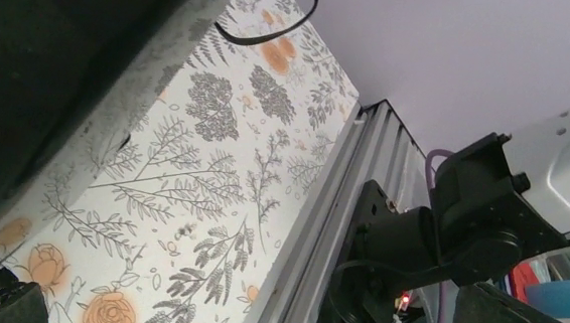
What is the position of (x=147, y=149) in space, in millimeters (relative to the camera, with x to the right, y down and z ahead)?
(-85, -7, 262)

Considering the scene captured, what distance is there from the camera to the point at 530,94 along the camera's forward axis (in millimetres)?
598

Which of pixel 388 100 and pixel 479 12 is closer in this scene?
pixel 479 12

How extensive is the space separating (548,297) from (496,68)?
389 mm

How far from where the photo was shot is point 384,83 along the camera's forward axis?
644mm

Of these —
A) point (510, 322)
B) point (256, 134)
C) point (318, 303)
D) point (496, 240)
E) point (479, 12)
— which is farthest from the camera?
point (479, 12)

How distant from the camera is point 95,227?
213 mm

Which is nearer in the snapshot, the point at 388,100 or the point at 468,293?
the point at 468,293

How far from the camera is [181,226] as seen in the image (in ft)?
0.849

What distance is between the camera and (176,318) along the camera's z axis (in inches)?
9.07

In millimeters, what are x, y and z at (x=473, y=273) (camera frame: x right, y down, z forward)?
(131, 78, 321)

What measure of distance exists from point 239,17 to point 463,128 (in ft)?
1.256

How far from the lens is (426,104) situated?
0.643 m

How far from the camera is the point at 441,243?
0.327 metres

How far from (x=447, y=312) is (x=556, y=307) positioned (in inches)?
13.93

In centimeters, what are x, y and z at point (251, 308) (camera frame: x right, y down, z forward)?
(-2.2, 9.3, 27.7)

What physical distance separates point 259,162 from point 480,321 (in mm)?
268

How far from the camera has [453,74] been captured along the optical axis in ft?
2.010

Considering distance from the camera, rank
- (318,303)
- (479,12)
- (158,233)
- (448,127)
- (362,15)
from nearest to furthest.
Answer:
(158,233) < (318,303) < (479,12) < (362,15) < (448,127)

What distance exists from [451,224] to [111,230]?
227mm

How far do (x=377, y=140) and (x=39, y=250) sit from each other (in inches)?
17.65

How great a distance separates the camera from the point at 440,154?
2.203 ft

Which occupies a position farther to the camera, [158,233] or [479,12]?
[479,12]
